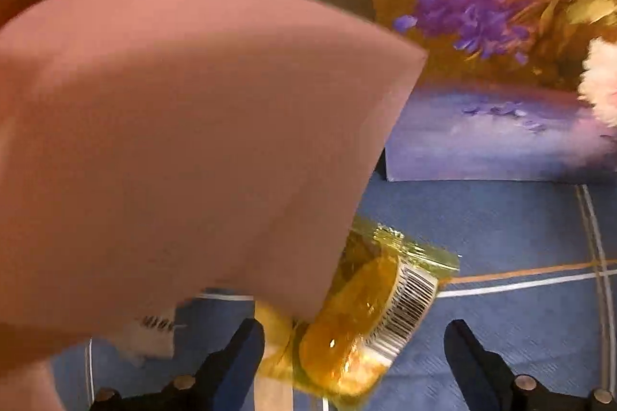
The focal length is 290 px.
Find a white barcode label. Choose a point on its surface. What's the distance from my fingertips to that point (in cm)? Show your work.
Where the fingertips would meet: at (351, 322), depth ≈ 13.1 cm
White barcode label: at (415, 288), depth ≈ 13.4 cm
Forward = object depth − fingertip depth = 13.4 − 13.1 = 0.3 cm
Right of the fingertips ≈ 3.0 cm
Down from the fingertips ≈ -1.5 cm
Total distance = √(forward² + right² + down²) = √(0.3² + 3.0² + (-1.5)²) = 3.4 cm
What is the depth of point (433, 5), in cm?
8.9
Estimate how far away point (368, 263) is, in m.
0.13
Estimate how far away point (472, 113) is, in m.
0.14
